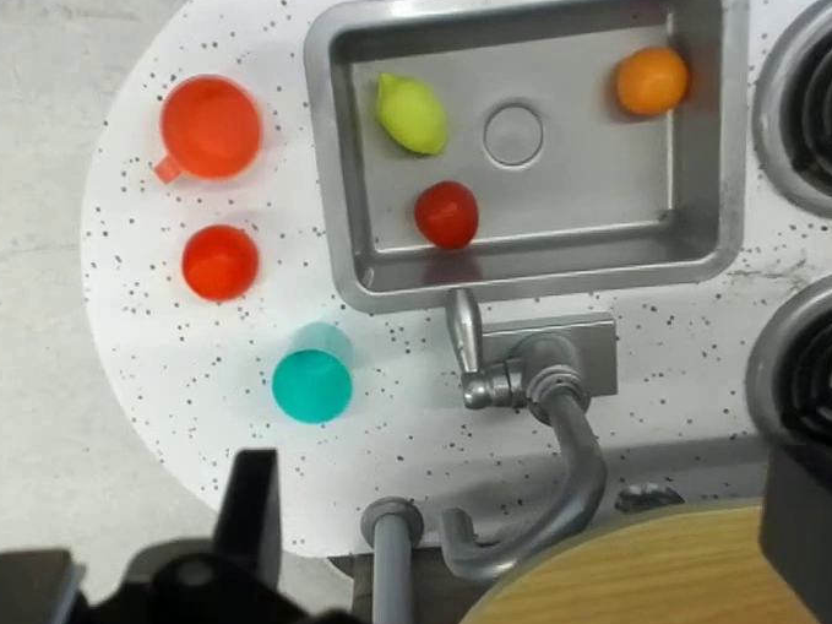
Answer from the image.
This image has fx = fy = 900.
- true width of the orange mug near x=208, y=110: 6 centimeters
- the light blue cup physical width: 4 centimeters
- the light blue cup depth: 52 centimeters
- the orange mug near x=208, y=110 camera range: 49 centimeters
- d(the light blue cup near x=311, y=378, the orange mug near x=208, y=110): 16 centimeters
